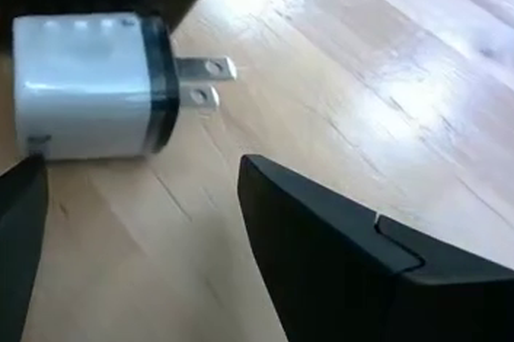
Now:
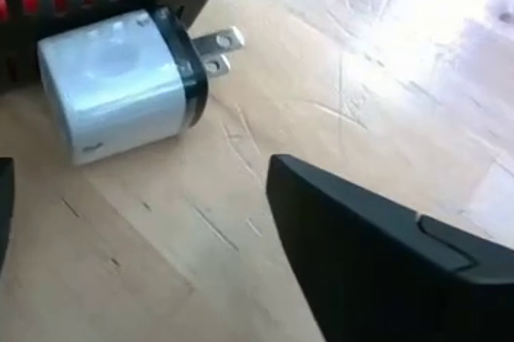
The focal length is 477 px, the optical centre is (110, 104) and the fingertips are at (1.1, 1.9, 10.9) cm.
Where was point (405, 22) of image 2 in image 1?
[392, 44]
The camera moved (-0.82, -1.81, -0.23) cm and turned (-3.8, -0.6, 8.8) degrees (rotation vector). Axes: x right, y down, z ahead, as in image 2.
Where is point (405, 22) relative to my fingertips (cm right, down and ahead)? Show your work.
Match in image 1: (392, 44)
Lens distortion: small
Without the rotation = (392, 44) rotated by (3.8, 0.6, -8.8) degrees = (387, -33)
Parallax in y = -33 - 22 = -55 px
Pixels from centre = -33 - 104 = -137 px
Depth = (focal length * move down - pixels from centre * move ahead) / parallax = (477 * (-1.81) - (-137) * (-0.23)) / (-55) = (-863.37 - 31.51) / (-55) = -894.88 / (-55) = 16.3 cm
Right of the camera = (x - centre x) * depth / focal length = (405 - 110) * 16.3 / 477 = 10.1 cm
Down from the camera = (y - centre y) * depth / focal length = (22 - 104) * 16.3 / 477 = -2.8 cm
From the fingertips = (right, down, depth) - fingertips = (10.1, -2.8, 16.3) - (1.1, 1.9, 10.9) = (9.0, -4.7, 5.4) cm
Between the fingers? no
